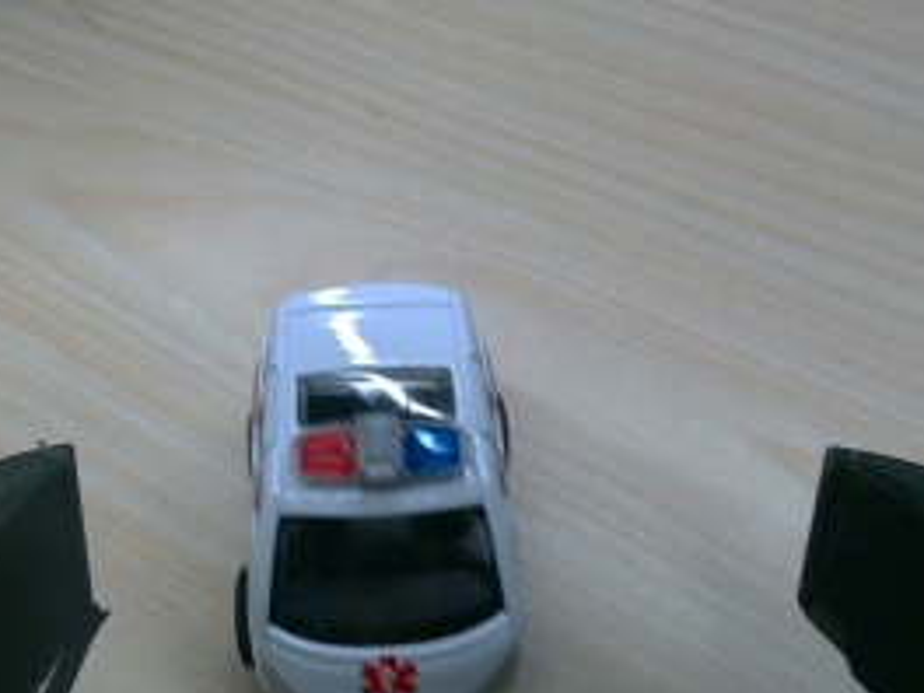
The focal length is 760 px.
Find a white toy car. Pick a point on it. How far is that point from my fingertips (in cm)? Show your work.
Where the fingertips would meet: at (436, 463), depth ≈ 11.2 cm
White toy car: at (379, 586), depth ≈ 10.2 cm
Forward = object depth − fingertip depth = 10.2 − 11.2 = -1.0 cm
Right of the fingertips ≈ -0.8 cm
Down from the fingertips ≈ 1.6 cm
Distance = √(forward² + right² + down²) = √((-1.0)² + (-0.8)² + 1.6²) = 2.0 cm
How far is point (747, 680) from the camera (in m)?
0.121
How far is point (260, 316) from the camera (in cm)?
15.6
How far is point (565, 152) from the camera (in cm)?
17.5
